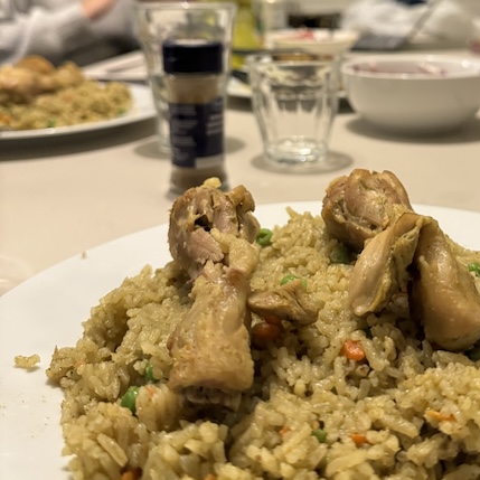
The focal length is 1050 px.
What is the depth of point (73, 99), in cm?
93.0
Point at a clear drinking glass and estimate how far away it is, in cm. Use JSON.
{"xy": [294, 105], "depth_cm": 87.4}
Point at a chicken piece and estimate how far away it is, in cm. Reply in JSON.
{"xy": [214, 340], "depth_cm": 50.4}
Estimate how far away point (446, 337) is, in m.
0.531
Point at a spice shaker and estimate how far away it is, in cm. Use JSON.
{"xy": [195, 111], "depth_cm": 76.2}
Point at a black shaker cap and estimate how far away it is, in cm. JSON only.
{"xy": [193, 56], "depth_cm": 73.9}
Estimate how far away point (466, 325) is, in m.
0.526
